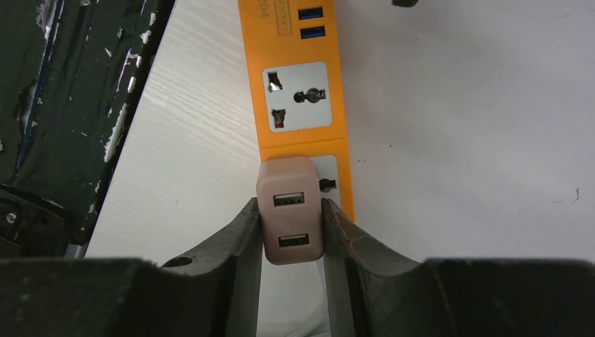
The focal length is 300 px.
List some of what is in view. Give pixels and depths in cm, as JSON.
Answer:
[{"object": "pink plug", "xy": [289, 210], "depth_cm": 12.6}, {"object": "orange socket strip", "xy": [295, 84], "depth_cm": 15.8}]

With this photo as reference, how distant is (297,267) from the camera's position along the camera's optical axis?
0.236 metres

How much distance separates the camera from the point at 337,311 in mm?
94

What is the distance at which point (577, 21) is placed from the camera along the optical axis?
187mm

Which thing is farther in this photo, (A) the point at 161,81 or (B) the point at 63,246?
(B) the point at 63,246

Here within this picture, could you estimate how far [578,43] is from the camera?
0.624ft

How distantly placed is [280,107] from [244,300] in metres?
0.101

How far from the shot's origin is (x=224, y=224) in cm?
23.2

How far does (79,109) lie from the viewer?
21.6 cm

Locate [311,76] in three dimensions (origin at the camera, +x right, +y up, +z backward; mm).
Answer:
(8, 48, -157)

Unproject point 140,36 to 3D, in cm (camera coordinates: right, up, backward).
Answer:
(-10.4, 9.0, -20.2)

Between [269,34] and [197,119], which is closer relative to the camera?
[269,34]

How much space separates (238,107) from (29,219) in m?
0.186

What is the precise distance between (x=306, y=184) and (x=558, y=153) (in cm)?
19.4

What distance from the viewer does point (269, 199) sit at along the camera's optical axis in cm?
12.5

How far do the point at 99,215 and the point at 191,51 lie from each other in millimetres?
146

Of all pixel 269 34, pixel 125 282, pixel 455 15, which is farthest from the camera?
pixel 455 15

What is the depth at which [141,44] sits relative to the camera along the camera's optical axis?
0.668 ft
